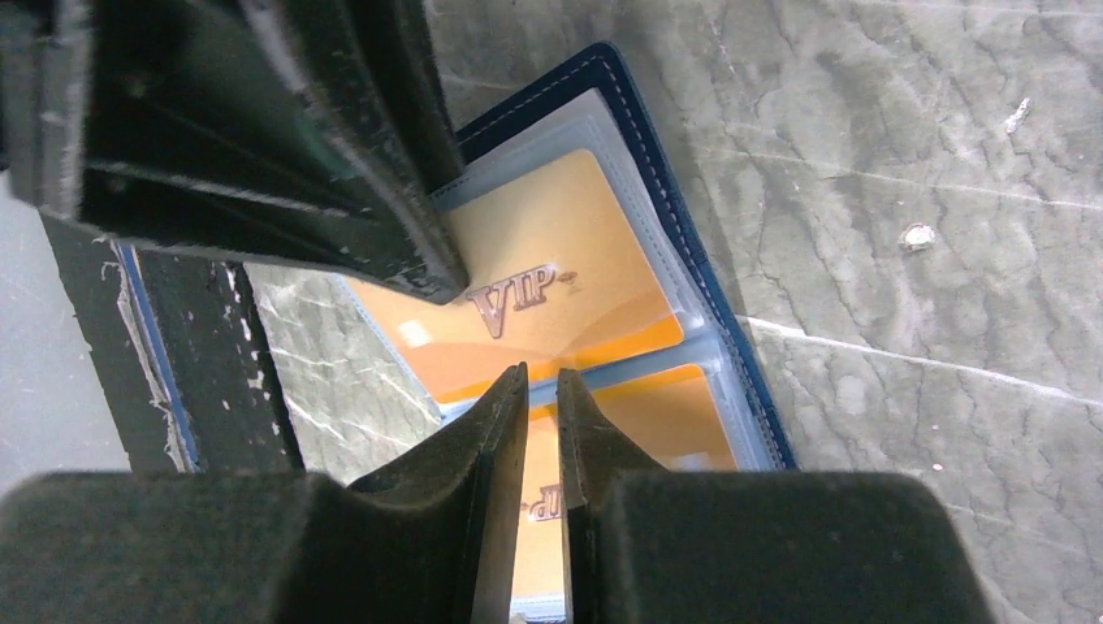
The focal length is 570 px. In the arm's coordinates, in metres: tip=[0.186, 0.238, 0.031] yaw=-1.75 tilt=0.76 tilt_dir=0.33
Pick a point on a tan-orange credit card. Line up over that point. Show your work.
Tan-orange credit card: at (561, 308)
Going straight down, the gripper lands at: (573, 357)
Offset right in the picture ≈ 0.005 m (as if seen from straight overhead; perspective puts the point's pixel left of the landing spot)
Offset up in the picture ≈ 0.019 m
Picture right, in the arm's axes = (cos(yaw), sin(yaw)) = (cos(-1.75), sin(-1.75)) = (-0.178, -0.984)
Picture up, in the arm's axes = (-sin(yaw), cos(yaw)) = (0.984, -0.178)
Move = offset right × picture right + offset up × picture up = 0.005 × (-0.178, -0.984) + 0.019 × (0.984, -0.178) = (0.018, -0.008) m
New position = tip + move = (0.186, 0.238) + (0.018, -0.008) = (0.204, 0.230) m
Distance to move = √(0.018² + (-0.008)²) = 0.01970 m
Already lined up (within 0.02 m)? 0.01970 < 0.02, so yes
